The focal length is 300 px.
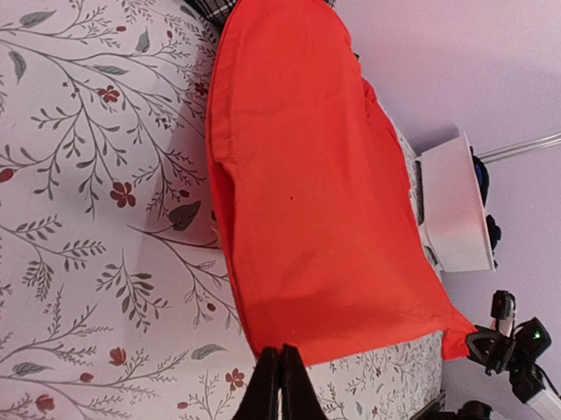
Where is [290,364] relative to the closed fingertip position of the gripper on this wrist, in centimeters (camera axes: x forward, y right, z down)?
(-1.5, 0.3, -0.6)

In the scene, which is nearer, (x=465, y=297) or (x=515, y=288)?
(x=515, y=288)

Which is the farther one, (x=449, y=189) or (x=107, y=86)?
(x=449, y=189)

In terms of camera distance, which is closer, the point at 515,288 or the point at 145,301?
the point at 145,301

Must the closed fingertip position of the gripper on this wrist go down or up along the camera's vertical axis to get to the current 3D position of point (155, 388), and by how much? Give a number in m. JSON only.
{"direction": "down", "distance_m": 0.068}

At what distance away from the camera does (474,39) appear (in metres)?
0.479

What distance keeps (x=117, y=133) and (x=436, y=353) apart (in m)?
0.822

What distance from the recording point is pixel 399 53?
1.826 ft

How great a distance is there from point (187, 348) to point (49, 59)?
0.743 ft

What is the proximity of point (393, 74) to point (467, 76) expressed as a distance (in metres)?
0.193

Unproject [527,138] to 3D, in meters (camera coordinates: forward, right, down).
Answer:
(0.724, 0.815, -0.221)

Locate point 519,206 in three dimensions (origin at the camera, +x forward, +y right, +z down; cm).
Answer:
(73.2, 76.3, 0.0)

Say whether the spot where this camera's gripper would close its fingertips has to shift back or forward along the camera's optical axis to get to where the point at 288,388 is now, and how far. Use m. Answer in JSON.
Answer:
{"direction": "back", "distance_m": 0.026}

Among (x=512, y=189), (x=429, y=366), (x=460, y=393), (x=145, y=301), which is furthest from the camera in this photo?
(x=512, y=189)

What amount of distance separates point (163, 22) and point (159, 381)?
29.8 cm

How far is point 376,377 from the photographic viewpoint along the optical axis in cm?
37.5

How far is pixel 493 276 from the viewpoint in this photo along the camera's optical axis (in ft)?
2.369

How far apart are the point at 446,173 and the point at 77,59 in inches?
30.61

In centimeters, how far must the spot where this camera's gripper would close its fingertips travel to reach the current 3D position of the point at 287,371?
1.9

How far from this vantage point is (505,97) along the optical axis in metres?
0.601

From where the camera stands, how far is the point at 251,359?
225 millimetres

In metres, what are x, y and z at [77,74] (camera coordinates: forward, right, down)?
(0.164, -0.141, -0.093)

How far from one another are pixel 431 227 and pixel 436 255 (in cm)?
10.8

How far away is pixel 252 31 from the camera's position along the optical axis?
26.0cm

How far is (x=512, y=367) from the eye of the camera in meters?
0.406

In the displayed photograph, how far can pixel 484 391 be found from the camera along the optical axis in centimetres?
60.0

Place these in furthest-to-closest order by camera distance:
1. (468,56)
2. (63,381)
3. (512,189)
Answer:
(512,189) → (468,56) → (63,381)
